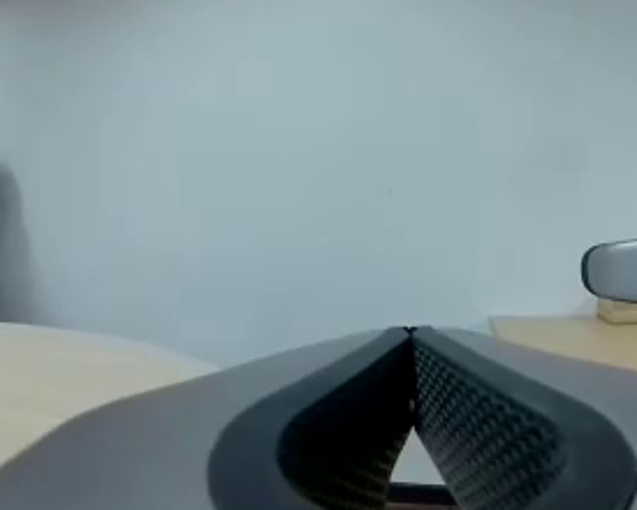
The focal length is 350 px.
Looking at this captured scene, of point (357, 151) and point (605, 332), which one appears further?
point (357, 151)

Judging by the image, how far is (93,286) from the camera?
152.9 cm

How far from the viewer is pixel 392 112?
1.059 m

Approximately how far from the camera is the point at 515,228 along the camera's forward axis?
39.25 inches

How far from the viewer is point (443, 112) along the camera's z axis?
3.313 ft

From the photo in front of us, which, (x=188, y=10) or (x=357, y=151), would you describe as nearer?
(x=357, y=151)

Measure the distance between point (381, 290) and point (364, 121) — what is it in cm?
56.4

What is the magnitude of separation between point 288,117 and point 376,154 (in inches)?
13.47

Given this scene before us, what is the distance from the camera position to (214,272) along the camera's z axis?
1.325 meters

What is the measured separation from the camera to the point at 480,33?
0.929 metres

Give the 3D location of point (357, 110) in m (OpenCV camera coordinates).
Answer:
(0.119, -0.479, 1.092)

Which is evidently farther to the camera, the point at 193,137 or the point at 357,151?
the point at 193,137

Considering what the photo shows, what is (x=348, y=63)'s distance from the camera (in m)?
1.079

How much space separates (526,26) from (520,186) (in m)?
0.579

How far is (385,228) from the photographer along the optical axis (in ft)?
3.665

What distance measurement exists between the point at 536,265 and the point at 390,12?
1016 millimetres

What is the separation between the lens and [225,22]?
3.926 feet

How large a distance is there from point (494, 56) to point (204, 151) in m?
1.101

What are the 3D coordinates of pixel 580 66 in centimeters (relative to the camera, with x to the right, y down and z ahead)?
(87.4, -61.4, 84.2)

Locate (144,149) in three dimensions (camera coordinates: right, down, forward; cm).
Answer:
(-71.8, -39.3, 136.3)

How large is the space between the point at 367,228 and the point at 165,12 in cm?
126.8
